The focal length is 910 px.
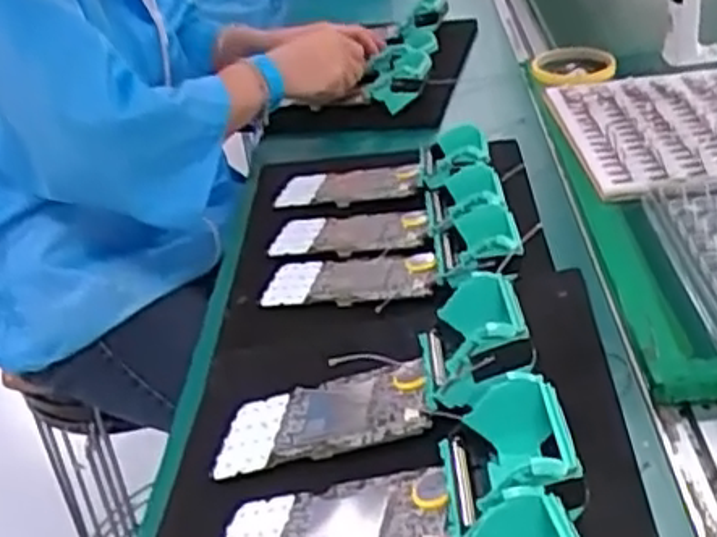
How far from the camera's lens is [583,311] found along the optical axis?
1.761ft

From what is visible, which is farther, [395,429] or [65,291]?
[65,291]

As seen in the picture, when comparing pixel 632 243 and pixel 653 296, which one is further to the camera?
pixel 632 243

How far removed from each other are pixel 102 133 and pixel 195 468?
461mm

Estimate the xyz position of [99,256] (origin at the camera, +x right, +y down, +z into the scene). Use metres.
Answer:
(-0.278, -0.013, 0.985)

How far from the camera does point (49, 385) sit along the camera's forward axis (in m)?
1.032

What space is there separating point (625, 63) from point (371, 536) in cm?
75.8

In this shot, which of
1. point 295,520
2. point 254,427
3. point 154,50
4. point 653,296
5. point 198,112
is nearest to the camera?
point 295,520

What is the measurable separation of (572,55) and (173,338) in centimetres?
56.0

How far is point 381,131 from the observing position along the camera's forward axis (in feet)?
3.257

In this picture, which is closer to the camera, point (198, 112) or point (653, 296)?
point (653, 296)

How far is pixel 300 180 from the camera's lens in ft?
2.830

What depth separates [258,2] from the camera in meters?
2.092

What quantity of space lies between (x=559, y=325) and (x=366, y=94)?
0.554 meters

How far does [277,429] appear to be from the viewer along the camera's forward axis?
1.711 ft

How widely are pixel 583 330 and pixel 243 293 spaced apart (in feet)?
0.920

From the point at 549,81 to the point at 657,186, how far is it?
1.012 feet

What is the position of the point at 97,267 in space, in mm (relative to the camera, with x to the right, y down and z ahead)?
(-280, -1, 989)

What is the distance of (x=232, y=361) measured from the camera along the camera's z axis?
0.601 meters

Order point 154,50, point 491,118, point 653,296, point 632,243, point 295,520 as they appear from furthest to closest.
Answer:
point 491,118 > point 154,50 > point 632,243 > point 653,296 > point 295,520

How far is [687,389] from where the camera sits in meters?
0.530

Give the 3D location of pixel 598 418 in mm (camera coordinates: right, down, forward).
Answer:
(116, 72, 435)

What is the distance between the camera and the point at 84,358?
3.222 feet
